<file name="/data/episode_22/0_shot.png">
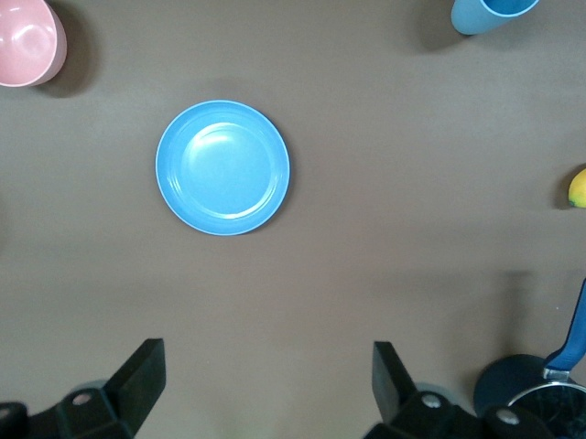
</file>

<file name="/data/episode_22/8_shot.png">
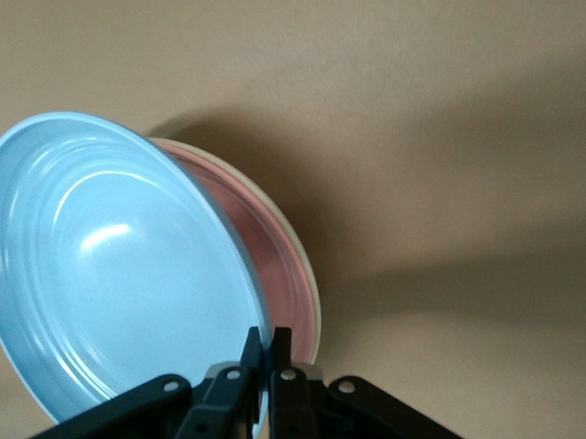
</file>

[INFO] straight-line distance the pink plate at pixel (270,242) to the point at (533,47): 14 cm
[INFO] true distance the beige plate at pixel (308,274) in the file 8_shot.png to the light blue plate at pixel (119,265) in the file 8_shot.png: 11 cm
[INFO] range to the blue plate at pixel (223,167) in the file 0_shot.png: 54 cm
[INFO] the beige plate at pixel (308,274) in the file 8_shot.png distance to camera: 18 cm
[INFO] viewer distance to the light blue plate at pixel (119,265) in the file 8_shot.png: 20 cm
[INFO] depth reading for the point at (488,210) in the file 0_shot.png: 55 cm
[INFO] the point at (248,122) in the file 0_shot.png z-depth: 53 cm
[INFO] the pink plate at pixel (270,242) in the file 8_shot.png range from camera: 18 cm
